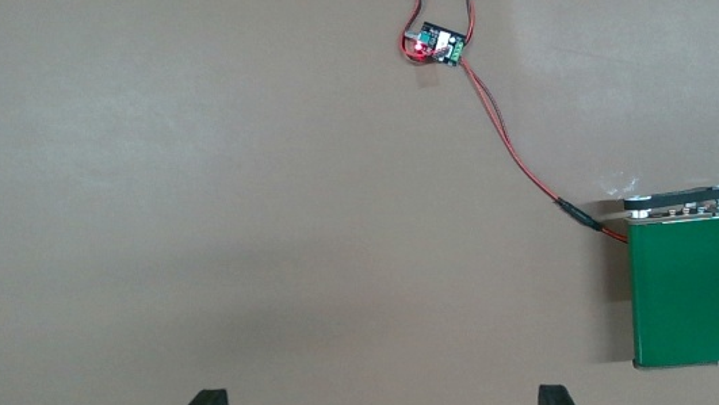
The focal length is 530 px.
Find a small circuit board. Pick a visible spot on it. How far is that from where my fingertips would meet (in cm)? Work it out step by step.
Where the fingertips would meet: at (387, 399), depth ≈ 16.4 cm
Small circuit board: at (438, 42), depth ≈ 56.5 cm
Forward = object depth − fingertip depth = 56.5 − 16.4 = 40.1 cm
Right of the fingertips ≈ 3.0 cm
Down from the fingertips ≈ -23.3 cm
Distance = √(forward² + right² + down²) = √(40.1² + 3.0² + (-23.3)²) = 46.5 cm
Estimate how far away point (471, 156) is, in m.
0.59
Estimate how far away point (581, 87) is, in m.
0.57
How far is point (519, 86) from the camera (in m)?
0.58
